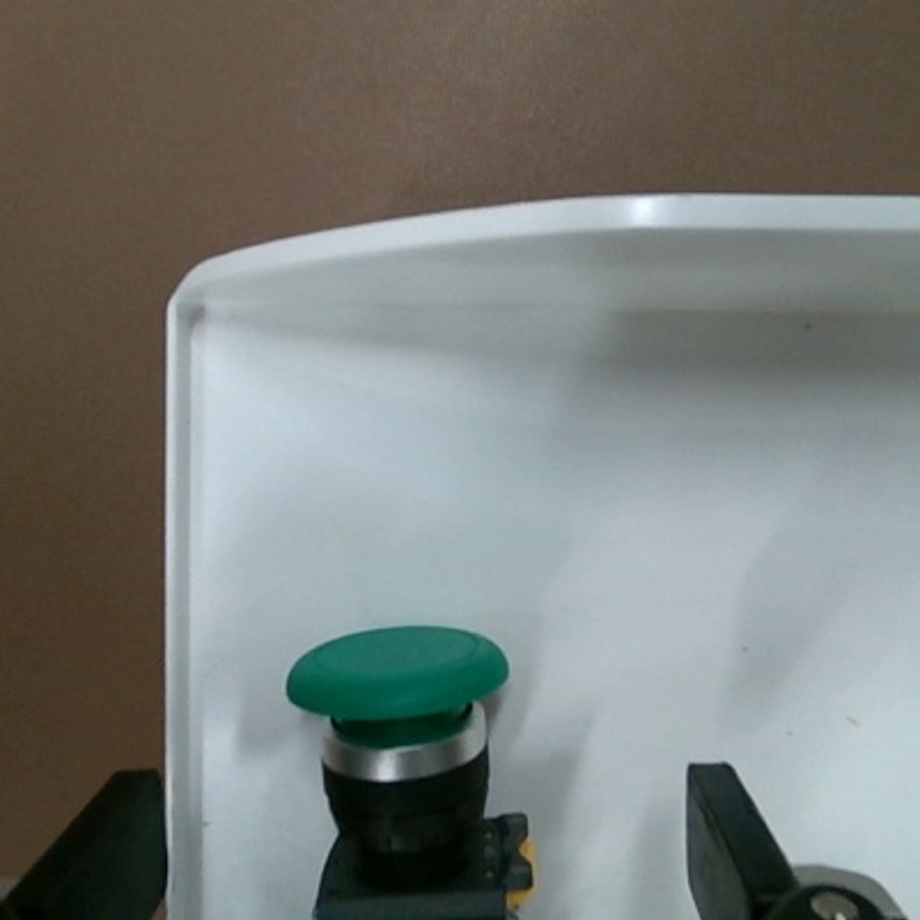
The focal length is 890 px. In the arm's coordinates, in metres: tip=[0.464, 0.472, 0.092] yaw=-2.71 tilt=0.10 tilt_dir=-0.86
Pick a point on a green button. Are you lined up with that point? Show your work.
Green button: at (404, 673)
Where the gripper would land: (426, 783)
Error right in the picture ≈ -0.002 m
Error up in the picture ≈ 0.025 m
Picture right, in the arm's axes = (cos(yaw), sin(yaw)) = (cos(-2.71), sin(-2.71)) = (-0.908, -0.418)
Picture up, in the arm's axes = (-sin(yaw), cos(yaw)) = (0.418, -0.908)
Move = error right × picture right + error up × picture up = -0.002 × (-0.908, -0.418) + 0.025 × (0.418, -0.908) = (0.012, -0.022) m
Goal = tip + move = (0.464, 0.472) + (0.012, -0.022) = (0.476, 0.450) m
Length of the move = √(0.012² + (-0.022)²) = 0.025 m
Lined up (within 0.02 m)? 0.025 ≥ 0.02, so no
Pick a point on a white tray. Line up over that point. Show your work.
White tray: at (813, 492)
Where the gripper would land: (426, 783)
Error right in the picture ≈ 0.076 m
Error up in the picture ≈ 0.052 m
Picture right, in the arm's axes = (cos(yaw), sin(yaw)) = (cos(-2.71), sin(-2.71)) = (-0.908, -0.418)
Picture up, in the arm's axes = (-sin(yaw), cos(yaw)) = (0.418, -0.908)
Move = error right × picture right + error up × picture up = 0.076 × (-0.908, -0.418) + 0.052 × (0.418, -0.908) = (-0.047, -0.079) m
Goal = tip + move = (0.464, 0.472) + (-0.047, -0.079) = (0.417, 0.393) m
Length of the move = √((-0.047)² + (-0.079)²) = 0.092 m
Already lined up (within 0.02 m)? 0.092 ≥ 0.02, so no
